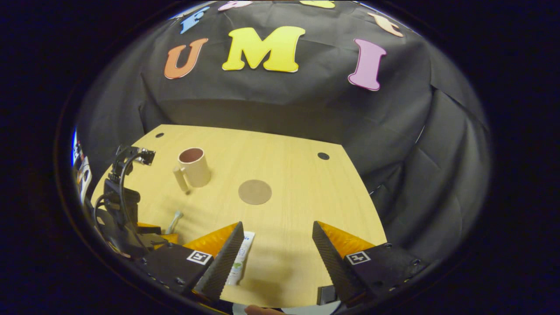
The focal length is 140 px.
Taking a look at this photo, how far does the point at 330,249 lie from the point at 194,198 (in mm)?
356

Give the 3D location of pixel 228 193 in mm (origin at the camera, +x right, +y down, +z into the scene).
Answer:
(-141, 96, 352)

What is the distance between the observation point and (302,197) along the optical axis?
0.37 metres

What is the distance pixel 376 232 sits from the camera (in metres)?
0.28

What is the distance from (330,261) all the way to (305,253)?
0.678 ft

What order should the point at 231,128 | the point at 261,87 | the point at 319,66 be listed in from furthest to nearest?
the point at 231,128, the point at 261,87, the point at 319,66

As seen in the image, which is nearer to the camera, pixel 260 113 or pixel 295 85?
pixel 295 85

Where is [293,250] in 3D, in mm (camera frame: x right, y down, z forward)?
(27, 212, 241)

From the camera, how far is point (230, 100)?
0.59 metres

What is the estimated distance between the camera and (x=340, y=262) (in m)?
0.06

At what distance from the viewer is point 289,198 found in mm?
367

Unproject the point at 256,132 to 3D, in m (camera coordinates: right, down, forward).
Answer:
(-0.123, -0.169, 0.687)

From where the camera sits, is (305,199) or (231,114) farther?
(231,114)

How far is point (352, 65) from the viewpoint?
15.66 inches

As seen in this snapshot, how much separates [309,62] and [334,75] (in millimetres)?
117

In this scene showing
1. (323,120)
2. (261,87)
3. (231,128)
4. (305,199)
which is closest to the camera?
(305,199)

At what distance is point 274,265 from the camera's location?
20.7 cm

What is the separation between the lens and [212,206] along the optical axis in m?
0.31

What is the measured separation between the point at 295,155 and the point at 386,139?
518 millimetres

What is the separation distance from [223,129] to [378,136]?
822 millimetres

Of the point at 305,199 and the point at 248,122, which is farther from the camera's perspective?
the point at 248,122

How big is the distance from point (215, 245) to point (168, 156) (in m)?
0.55

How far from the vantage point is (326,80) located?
0.47 meters
